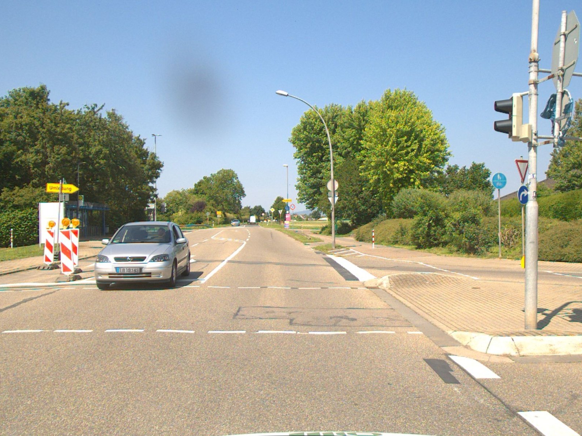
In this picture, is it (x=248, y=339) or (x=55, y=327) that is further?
(x=55, y=327)

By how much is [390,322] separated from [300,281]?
5.89m

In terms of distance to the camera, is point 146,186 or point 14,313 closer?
point 14,313

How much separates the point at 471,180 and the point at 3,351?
198 ft

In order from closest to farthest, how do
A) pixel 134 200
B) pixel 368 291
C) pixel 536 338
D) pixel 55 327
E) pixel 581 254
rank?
pixel 536 338, pixel 55 327, pixel 368 291, pixel 581 254, pixel 134 200

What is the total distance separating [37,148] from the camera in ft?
133

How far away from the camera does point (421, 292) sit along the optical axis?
12.2 meters

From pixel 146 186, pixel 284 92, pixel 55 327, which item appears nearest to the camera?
pixel 55 327

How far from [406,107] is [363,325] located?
47581 mm

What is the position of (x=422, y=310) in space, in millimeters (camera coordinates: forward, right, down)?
(9844, 2219, 1489)

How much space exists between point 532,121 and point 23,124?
129ft

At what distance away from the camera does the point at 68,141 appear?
41.9 meters

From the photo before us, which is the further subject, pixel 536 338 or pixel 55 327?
pixel 55 327

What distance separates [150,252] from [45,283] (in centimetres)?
367

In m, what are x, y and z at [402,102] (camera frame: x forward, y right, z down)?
(56.02, 10.66, -10.57)

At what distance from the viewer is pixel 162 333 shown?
7.73m

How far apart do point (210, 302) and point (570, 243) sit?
15094 mm

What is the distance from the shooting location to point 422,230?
28388 millimetres

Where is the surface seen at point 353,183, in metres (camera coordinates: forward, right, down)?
(57.81, 6.14, -3.22)

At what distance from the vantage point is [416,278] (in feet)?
45.8

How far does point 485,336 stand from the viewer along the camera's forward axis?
7.09 m

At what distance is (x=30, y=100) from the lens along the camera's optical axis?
4700 centimetres

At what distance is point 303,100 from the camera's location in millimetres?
30826
